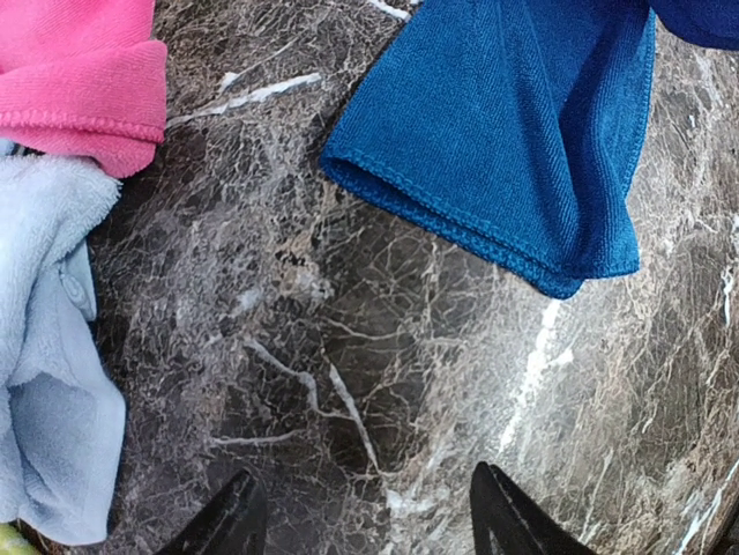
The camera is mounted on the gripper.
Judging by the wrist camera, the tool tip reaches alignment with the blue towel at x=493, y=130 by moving up.
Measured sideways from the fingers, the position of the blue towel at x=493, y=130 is 52 mm to the right.
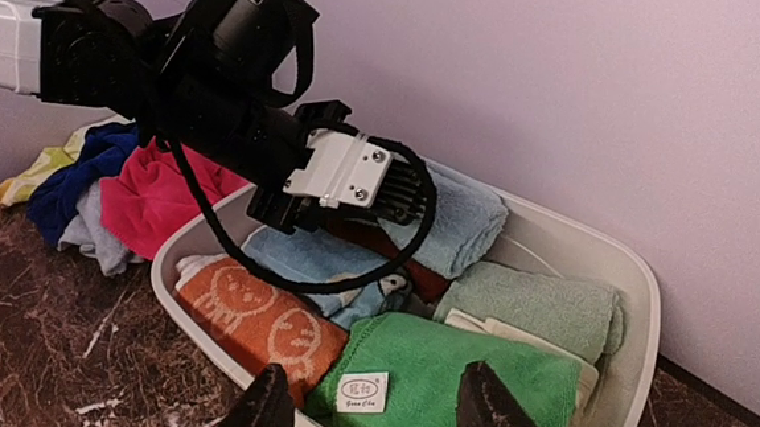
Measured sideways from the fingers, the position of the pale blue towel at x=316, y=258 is 47 mm to the left.
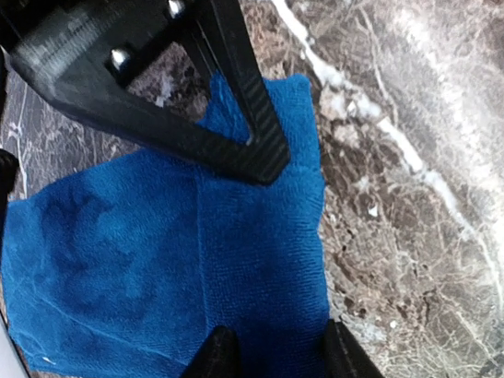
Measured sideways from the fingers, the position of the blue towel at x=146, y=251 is 61 mm to the left.
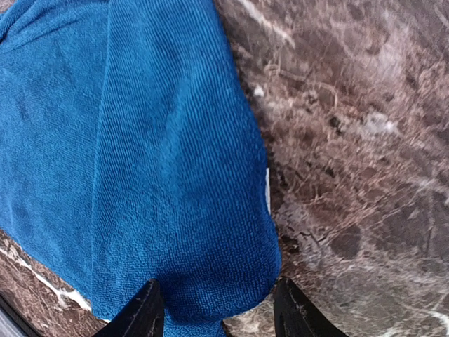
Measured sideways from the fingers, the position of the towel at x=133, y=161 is 39 mm to the left.
